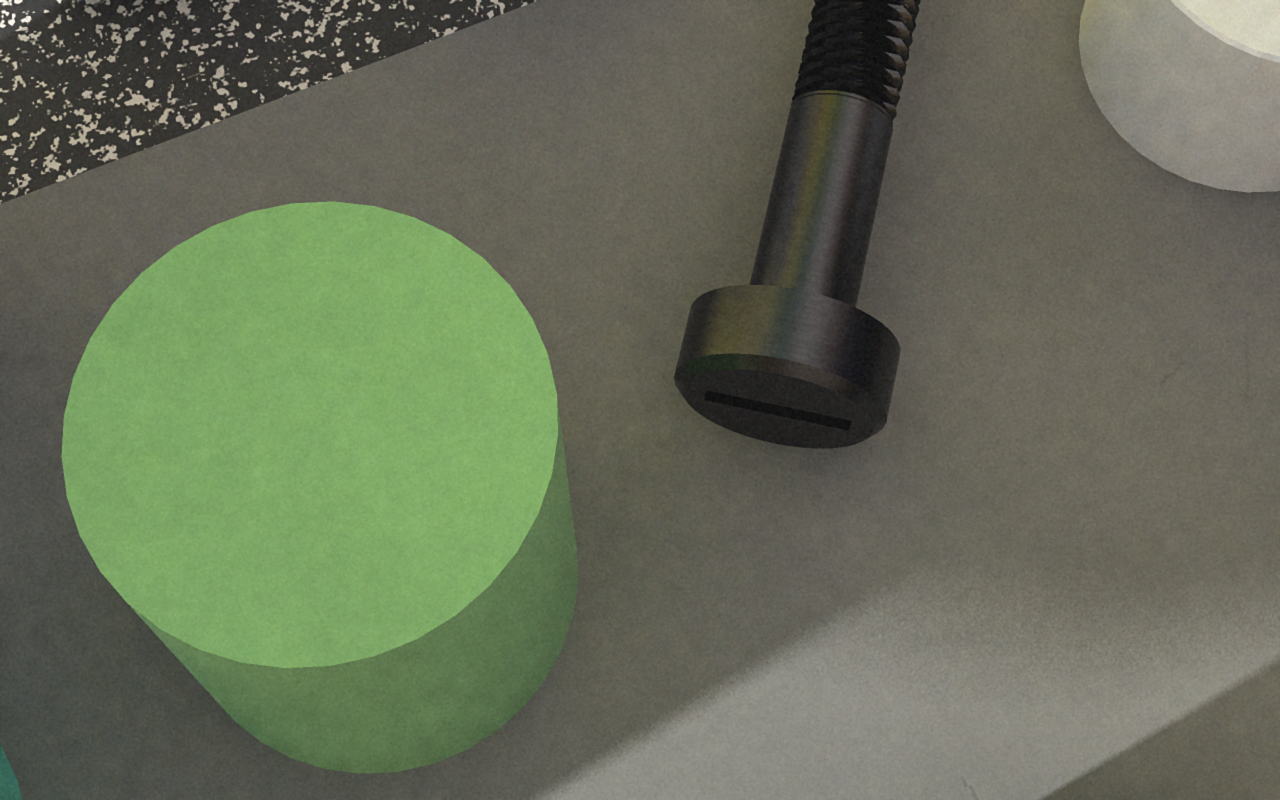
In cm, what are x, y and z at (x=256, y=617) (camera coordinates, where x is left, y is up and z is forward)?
(4.3, -2.4, 23.1)

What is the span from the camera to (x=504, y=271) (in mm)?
314

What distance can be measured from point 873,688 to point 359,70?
0.13m

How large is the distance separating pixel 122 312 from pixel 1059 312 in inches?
5.54

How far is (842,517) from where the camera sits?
300mm

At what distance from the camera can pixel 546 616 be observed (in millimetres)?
270

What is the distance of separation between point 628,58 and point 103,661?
12.2 centimetres

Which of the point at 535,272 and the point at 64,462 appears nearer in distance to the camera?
the point at 64,462

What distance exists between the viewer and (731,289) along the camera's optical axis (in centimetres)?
28.3

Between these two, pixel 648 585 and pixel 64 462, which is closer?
pixel 64 462

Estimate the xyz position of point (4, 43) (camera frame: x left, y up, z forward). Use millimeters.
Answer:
(101, 57, 330)

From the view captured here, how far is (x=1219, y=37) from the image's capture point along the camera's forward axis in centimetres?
28.4

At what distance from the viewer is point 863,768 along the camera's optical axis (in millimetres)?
287

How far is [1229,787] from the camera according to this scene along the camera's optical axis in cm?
28.5

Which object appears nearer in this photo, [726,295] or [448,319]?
[448,319]

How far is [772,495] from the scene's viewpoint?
30.1 cm
